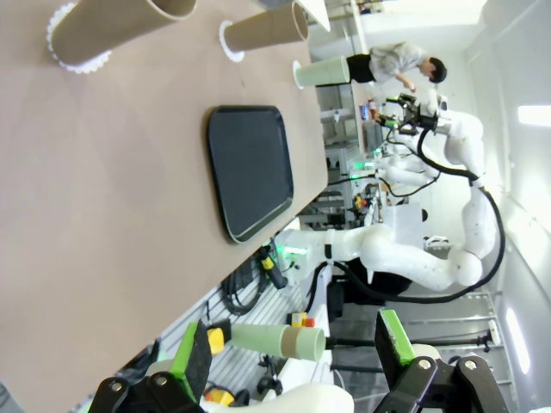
Operator: What's the distance from my viewpoint to the tray at [250, 169]?
Robot: 65.9 centimetres
Operator: Which is farther from the spot the photo was taken from, pixel [428, 39] or pixel [156, 180]?
Robot: Pixel [428, 39]
Operator: Would you say pixel [109, 44] or pixel [339, 136] is farther from the camera?
Robot: Pixel [339, 136]
Operator: Please verify whether the lens is less than 90 centimetres from pixel [155, 234]. Yes or no?
Robot: Yes
Operator: What distance is pixel [45, 63] from the camera at?
Robot: 24.9 centimetres
Operator: Let me check the distance from the tray at [250, 169] to pixel [45, 63].
Robot: 46.1 centimetres
Operator: How far away from the viewer does pixel [412, 319] sit?
Robot: 382.3 centimetres
